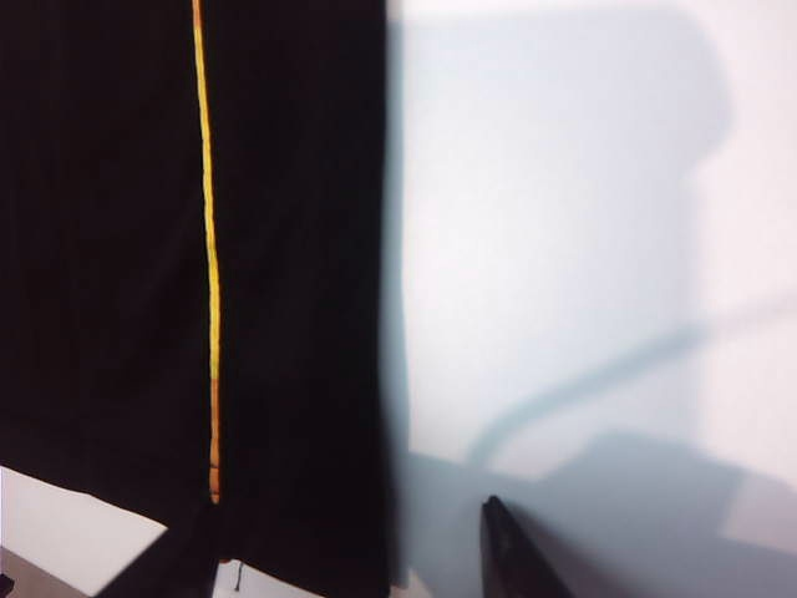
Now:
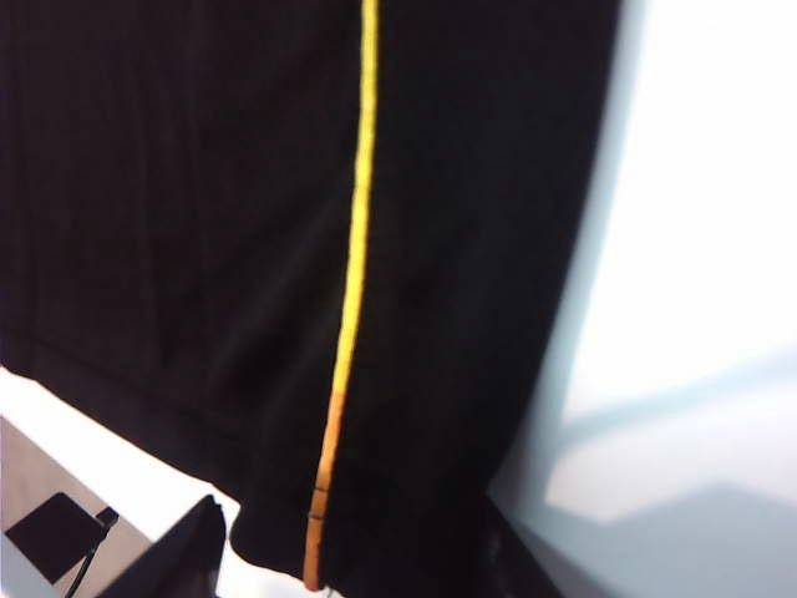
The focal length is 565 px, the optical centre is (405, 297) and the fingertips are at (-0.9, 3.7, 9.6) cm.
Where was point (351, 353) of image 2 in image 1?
[219, 342]
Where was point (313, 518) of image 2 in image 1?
[213, 494]
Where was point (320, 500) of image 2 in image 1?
[214, 476]
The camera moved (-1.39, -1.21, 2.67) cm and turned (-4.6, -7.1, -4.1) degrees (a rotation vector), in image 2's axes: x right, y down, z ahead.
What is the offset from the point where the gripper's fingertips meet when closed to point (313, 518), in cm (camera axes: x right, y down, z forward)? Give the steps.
Match in image 1: (213, 494)
Lens distortion: small
Corrected for the turn = (213, 494) rotated by (4.6, 7.1, 4.1) degrees = (281, 428)
Shift in y = 428 - 518 = -90 px
Pixels from centre = 428 - 297 = 131 px
Depth = (focal length · move down - pixels from centre · move ahead) / shift = (565 · (-1.21) - 131 · 2.67) / (-90) = (-683.65 - 349.77) / (-90) = -1033.42 / (-90) = 11.5 cm
Right of the camera = (x - centre x) · depth / focal length = (313 - 405) · 11.5 / 565 = -1.9 cm
Down from the camera = (y - centre y) · depth / focal length = (518 - 297) · 11.5 / 565 = 4.5 cm
From the fingertips = (right, down, depth) - fingertips = (-1.9, 4.5, 11.5) - (-0.9, 3.7, 9.6) = (-1.0, 0.8, 1.9) cm
Between the fingers? maybe
